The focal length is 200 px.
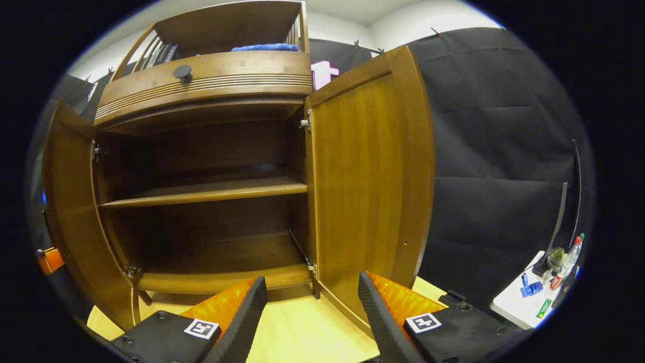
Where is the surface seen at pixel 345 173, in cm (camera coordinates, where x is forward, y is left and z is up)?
(30.6, -3.7, 1.6)

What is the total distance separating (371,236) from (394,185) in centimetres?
9.5

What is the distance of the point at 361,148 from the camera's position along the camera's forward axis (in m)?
0.262

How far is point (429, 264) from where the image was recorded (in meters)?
0.896

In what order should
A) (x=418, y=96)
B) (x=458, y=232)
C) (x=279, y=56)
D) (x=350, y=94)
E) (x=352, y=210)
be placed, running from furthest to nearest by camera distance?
(x=458, y=232), (x=279, y=56), (x=352, y=210), (x=350, y=94), (x=418, y=96)

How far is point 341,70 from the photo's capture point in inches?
37.49

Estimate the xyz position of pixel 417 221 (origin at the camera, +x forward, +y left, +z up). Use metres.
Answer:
(0.183, -0.103, -0.047)

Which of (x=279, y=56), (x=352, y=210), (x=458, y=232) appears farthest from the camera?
(x=458, y=232)

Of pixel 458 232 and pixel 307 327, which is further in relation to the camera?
pixel 458 232

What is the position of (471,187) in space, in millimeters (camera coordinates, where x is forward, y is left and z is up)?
(709, -712, -14)

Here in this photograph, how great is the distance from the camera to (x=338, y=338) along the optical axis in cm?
31.3

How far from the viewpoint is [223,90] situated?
0.306m

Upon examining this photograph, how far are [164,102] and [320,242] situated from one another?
1.629 ft

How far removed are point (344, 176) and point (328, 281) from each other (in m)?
0.291

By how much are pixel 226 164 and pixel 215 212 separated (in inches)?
9.61

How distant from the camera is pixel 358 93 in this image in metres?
0.244

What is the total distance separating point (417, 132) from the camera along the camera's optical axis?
0.175m

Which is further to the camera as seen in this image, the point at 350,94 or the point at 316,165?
the point at 316,165

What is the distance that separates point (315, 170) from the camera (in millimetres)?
400

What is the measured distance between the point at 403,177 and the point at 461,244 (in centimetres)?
90.3

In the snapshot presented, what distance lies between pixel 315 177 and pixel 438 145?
0.782m

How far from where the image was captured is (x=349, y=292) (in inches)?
12.30

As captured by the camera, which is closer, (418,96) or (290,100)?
(418,96)
